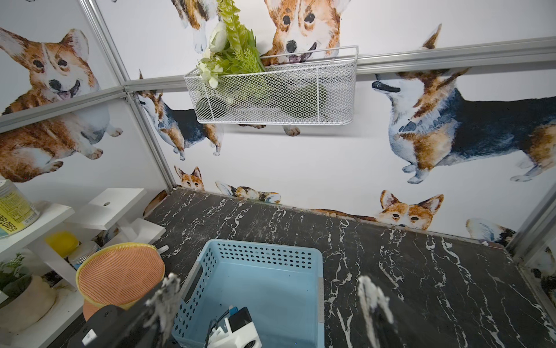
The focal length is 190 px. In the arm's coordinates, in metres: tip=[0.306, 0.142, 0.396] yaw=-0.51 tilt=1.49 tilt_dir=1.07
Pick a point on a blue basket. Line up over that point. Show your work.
Blue basket: at (265, 250)
Spot straight below the gripper: below the picture
Offset right in the picture ≈ -0.059 m
Offset up in the picture ≈ 0.280 m
Picture right, in the arm's axes = (cos(yaw), sin(yaw)) = (cos(-0.51), sin(-0.51)) = (0.873, -0.488)
Picture up, in the arm's axes = (-sin(yaw), cos(yaw)) = (0.488, 0.873)
Move = offset right × picture right + offset up × picture up = -0.059 × (0.873, -0.488) + 0.280 × (0.488, 0.873) = (0.085, 0.273) m
New position = tip + move = (0.306, 0.142) + (0.085, 0.273) = (0.391, 0.415) m
Length of the move = √(0.085² + 0.273²) = 0.286 m
Lined up before the move (within 0.02 m)? 0.286 ≥ 0.02, so no
